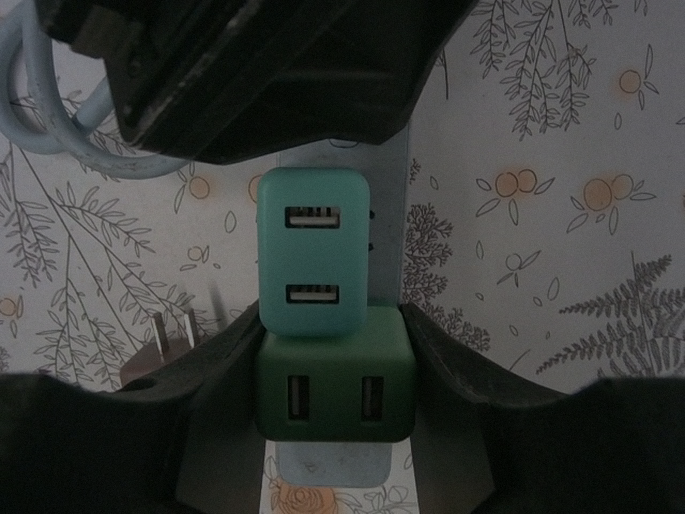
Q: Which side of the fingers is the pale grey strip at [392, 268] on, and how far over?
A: right by 1.8 cm
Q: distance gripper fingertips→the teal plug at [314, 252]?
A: approx. 5.6 cm
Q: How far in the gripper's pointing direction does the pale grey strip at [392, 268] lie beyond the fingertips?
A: approx. 0.6 cm
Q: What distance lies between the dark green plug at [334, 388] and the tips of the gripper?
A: approx. 5.0 cm
